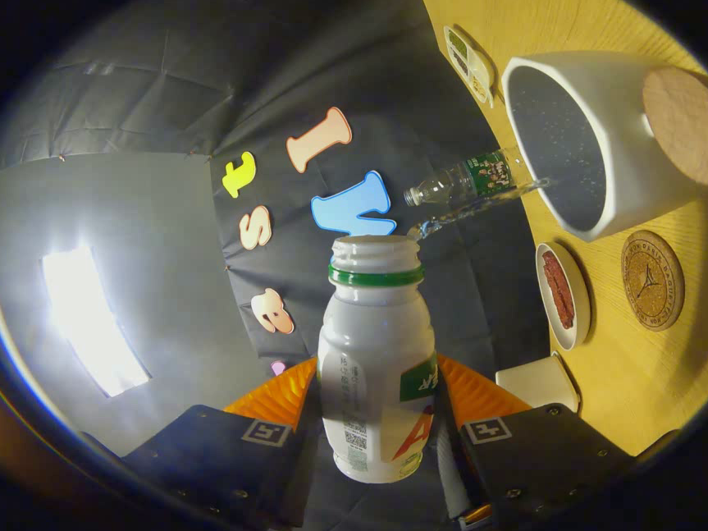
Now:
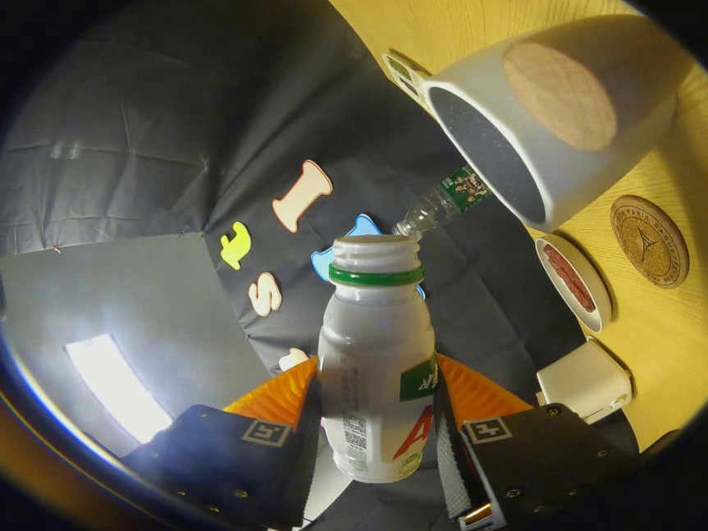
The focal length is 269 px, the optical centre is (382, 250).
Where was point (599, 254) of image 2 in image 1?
[596, 276]
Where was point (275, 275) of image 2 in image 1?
[270, 210]
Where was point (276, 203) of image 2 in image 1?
[290, 141]
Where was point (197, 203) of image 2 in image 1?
[212, 127]
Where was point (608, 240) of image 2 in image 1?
[611, 267]
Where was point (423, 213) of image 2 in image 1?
[439, 185]
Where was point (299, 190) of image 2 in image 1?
[317, 134]
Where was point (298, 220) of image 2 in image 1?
[308, 161]
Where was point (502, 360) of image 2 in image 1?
[467, 350]
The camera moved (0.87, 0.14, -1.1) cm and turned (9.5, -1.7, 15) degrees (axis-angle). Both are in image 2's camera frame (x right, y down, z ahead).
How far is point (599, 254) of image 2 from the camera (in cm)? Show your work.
In image 1: (596, 276)
Lens distortion: too large to triangulate
Depth by eye ≈ 23.3 cm
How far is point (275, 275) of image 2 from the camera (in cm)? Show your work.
In image 1: (270, 210)
Lens distortion: too large to triangulate
Depth by eye ≈ 105.2 cm
